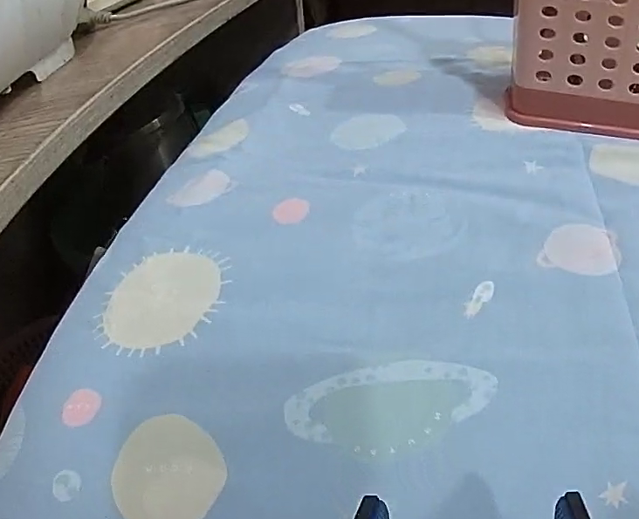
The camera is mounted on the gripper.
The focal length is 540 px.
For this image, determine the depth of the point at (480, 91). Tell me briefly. I'd say 35.4cm.
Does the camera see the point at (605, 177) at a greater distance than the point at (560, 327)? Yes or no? Yes
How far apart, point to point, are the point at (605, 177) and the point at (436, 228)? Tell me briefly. About 10.2cm, straight-line.
